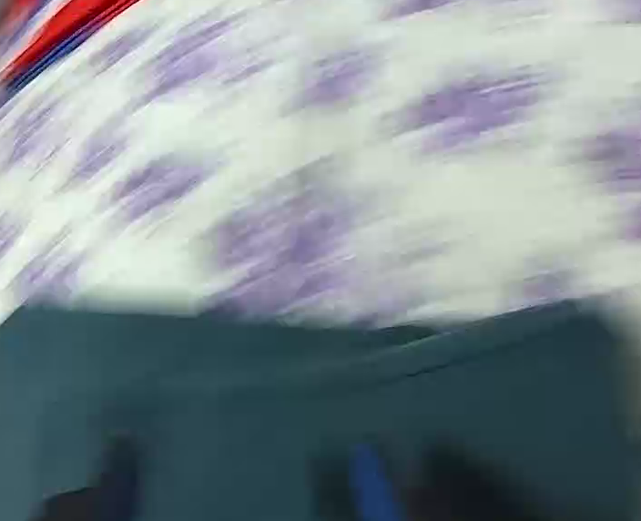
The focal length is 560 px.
camera to the point at x=425, y=61 distance pls
Answer in a sentence. -> In this image, the depth of the point at x=425, y=61 is roughly 0.236 meters.
Tell me: the point at x=503, y=311 or the point at x=287, y=162, which is nearer the camera? Answer in a sentence. -> In the depth comparison of the point at x=503, y=311 and the point at x=287, y=162, the closer one is the point at x=503, y=311.
Estimate how far from the lens the pants at pixel x=266, y=397 is. Answer in a sentence. -> In this image, the depth of the pants at pixel x=266, y=397 is roughly 0.192 meters.
The point at x=63, y=139 is how far from the camera? Answer in a sentence. -> The z-distance from the camera to the point at x=63, y=139 is 0.352 meters.
Range to the point at x=463, y=264? Answer in a sentence. -> Measured from the camera, the point at x=463, y=264 is 0.187 meters away.
what is distance of the point at x=413, y=302 to the camera
Tell me briefly. -> The point at x=413, y=302 is at a depth of 0.188 meters.
i need the depth for the point at x=325, y=326
Answer in a sentence. -> Looking through the camera, the point at x=325, y=326 is about 0.196 meters away.
The pants at pixel x=266, y=397 to the point at x=287, y=162, how far? Answer in a sentence. -> The estimated distance from the point at x=287, y=162 to the pants at pixel x=266, y=397 is 0.104 meters.
